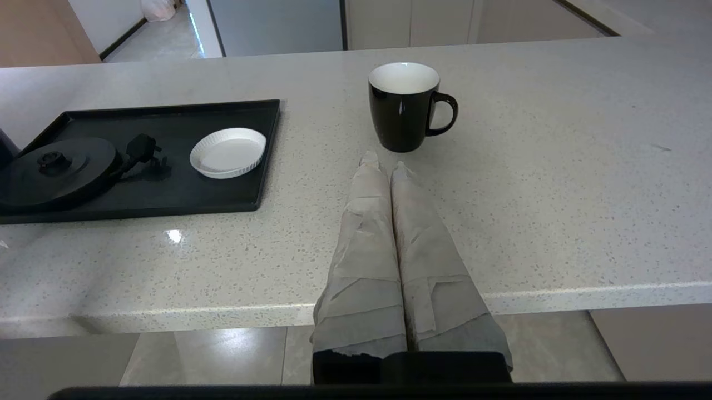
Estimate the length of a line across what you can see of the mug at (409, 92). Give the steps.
True size ≈ 10.8 cm
Endpoints: (402, 62), (422, 142)
Size in pixels = √((422 - 402)² + (142 - 62)²) = 82 px
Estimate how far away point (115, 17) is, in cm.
315.0
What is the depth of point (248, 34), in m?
1.60
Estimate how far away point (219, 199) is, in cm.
43.2
